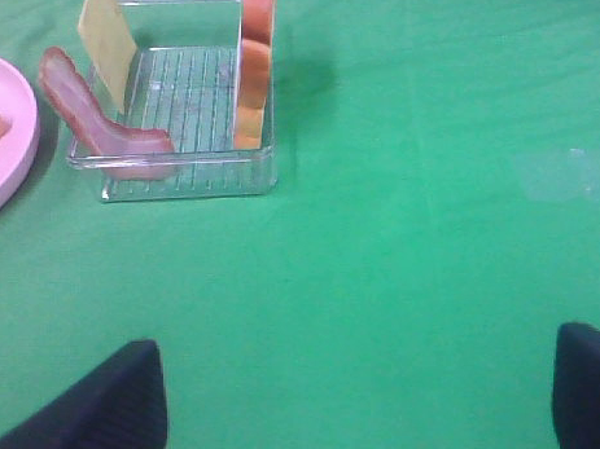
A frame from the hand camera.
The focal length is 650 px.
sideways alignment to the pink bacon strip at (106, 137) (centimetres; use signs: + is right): -16.0
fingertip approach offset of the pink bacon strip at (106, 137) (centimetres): 34.0
